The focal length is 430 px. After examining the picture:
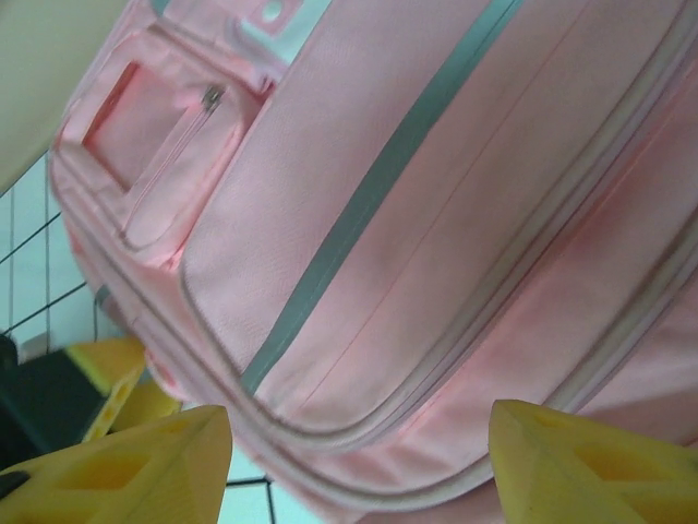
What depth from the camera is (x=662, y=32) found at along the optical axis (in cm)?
12.2

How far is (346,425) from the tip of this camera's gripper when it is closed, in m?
0.071

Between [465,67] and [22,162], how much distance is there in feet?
2.066

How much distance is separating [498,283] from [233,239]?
126 millimetres

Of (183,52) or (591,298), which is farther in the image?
(183,52)

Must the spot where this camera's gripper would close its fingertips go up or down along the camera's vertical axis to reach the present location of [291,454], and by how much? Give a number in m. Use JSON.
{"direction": "down", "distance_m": 0.042}

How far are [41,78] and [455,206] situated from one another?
517 millimetres

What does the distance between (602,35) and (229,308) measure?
175mm

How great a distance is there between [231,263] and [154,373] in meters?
0.078

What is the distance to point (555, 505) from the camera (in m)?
0.064

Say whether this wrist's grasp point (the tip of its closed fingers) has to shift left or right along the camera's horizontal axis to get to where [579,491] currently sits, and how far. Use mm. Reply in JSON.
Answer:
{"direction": "right", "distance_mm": 29}

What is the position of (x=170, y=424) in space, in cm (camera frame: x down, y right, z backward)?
(3.0, -3.4, -8.1)

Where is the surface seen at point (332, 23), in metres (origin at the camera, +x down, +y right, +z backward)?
(-0.112, -0.008, -0.198)

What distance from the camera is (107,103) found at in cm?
29.9

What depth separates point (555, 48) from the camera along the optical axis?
136mm

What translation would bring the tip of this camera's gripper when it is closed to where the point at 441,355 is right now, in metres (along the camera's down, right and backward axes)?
(-0.005, 0.029, -0.051)

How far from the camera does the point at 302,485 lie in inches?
6.79

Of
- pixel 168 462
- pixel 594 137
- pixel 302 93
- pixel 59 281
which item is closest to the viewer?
pixel 168 462

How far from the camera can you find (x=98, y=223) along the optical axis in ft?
0.904

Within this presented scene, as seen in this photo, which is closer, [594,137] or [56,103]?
[594,137]

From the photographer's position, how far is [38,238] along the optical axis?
0.508m

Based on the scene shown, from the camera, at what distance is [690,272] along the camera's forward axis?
0.123 m

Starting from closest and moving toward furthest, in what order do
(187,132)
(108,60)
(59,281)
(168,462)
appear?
(168,462)
(187,132)
(108,60)
(59,281)

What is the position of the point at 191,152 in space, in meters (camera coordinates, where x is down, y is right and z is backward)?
(-0.064, -0.089, -0.242)

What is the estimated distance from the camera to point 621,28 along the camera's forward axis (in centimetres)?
12.8

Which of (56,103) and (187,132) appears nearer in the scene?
(187,132)
